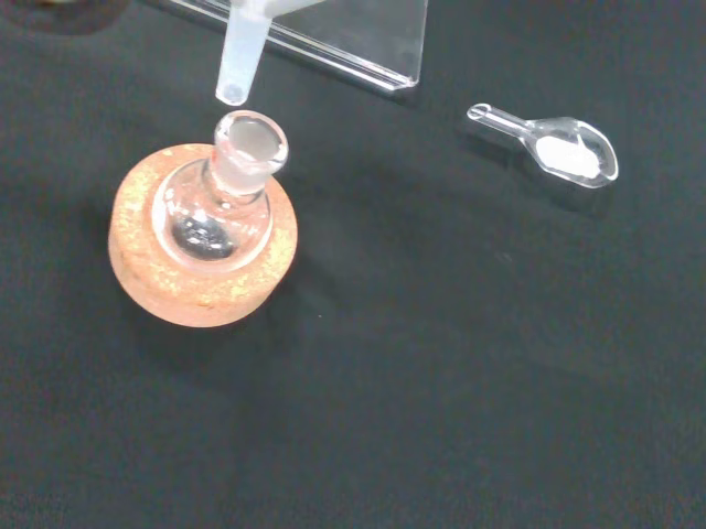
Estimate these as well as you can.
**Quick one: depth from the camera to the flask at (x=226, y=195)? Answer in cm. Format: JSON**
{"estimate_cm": 26.4}

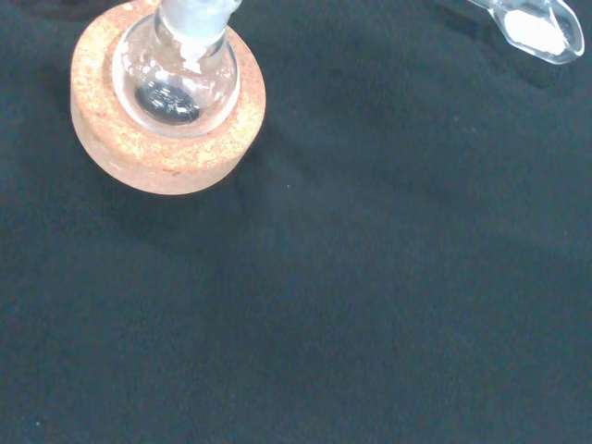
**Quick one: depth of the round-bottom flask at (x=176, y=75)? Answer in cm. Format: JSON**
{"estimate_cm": 21.8}

